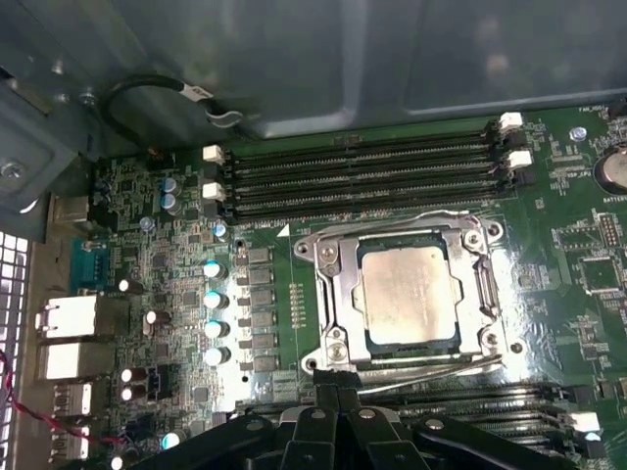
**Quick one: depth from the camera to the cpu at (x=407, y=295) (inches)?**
Roughly 7.1 inches

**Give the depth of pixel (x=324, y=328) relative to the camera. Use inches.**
Roughly 7.2 inches

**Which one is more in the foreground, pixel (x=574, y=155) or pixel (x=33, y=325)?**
Pixel (x=33, y=325)

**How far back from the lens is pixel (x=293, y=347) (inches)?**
Roughly 7.4 inches

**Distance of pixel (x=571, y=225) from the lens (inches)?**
Roughly 7.5 inches

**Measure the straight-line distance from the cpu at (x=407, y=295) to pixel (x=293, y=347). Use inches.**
Roughly 2.3 inches

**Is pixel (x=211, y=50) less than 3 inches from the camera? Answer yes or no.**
No

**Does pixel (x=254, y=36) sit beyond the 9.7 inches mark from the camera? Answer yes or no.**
No

